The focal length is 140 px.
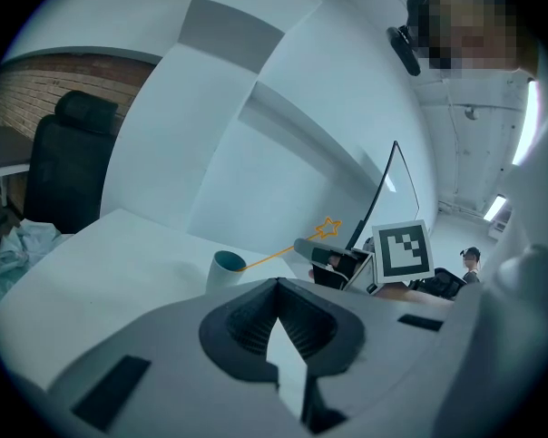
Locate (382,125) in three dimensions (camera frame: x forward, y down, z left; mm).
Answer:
(751, -709, -835)

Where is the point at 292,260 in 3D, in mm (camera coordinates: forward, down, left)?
(1018, 320, -142)

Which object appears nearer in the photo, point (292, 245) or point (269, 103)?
point (269, 103)

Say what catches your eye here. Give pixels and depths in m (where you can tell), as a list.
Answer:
- star [327, 227]
- cup [226, 270]: 0.261 m
- stick [270, 255]

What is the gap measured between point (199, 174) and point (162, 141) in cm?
18.4

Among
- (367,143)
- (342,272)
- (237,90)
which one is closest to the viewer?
(342,272)

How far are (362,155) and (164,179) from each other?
1059 mm

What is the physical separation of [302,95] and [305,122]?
0.466ft

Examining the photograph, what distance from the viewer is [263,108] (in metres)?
0.598

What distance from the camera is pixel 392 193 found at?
0.736 metres

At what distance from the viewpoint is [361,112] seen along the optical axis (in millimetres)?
651

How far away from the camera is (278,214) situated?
32.95 inches

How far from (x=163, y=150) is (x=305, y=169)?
730 mm

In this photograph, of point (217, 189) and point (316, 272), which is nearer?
point (316, 272)

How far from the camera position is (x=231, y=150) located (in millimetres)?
622

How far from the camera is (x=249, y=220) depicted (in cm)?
78.1

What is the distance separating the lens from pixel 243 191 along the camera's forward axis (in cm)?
71.6

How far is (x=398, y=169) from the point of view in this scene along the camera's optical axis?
0.697 m
